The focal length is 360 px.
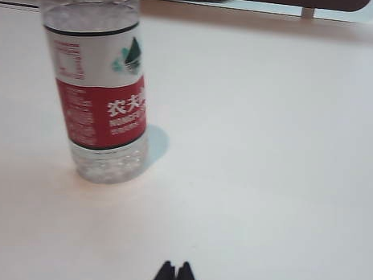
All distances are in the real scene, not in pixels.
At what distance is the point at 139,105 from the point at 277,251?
148mm

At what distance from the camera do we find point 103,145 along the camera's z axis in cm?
28.5

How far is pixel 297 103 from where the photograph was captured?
1.370ft

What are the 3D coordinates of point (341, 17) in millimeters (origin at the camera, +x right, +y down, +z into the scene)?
(296, -233, 677)

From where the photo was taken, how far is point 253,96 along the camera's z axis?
1.407 feet

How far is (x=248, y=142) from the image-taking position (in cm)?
35.7

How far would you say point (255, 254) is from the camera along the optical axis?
9.88 inches

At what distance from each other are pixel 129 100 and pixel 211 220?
0.354 feet

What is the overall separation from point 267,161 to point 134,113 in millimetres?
131

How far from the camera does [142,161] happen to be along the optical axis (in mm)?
319

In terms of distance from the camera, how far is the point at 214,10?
0.690 meters

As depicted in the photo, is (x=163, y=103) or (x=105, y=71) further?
(x=163, y=103)

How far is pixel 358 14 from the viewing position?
2.274ft

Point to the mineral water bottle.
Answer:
[100,88]

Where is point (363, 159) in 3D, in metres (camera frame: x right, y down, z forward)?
(0.166, 0.019, 0.335)

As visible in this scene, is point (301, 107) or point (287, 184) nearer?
point (287, 184)

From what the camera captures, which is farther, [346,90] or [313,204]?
[346,90]

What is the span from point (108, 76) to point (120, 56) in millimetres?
16
